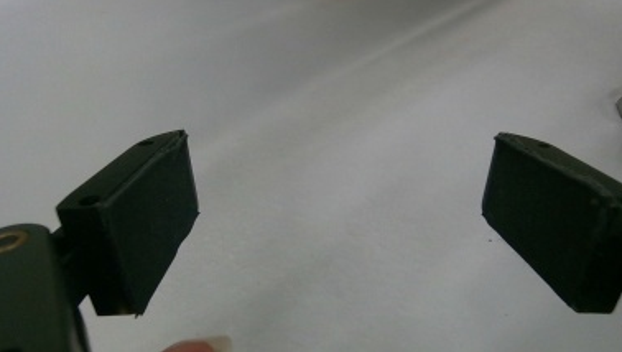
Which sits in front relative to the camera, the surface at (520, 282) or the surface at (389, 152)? the surface at (520, 282)
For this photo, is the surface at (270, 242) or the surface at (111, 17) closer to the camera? the surface at (270, 242)
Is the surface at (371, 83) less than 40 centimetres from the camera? yes
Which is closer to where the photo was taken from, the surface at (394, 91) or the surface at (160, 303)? the surface at (160, 303)
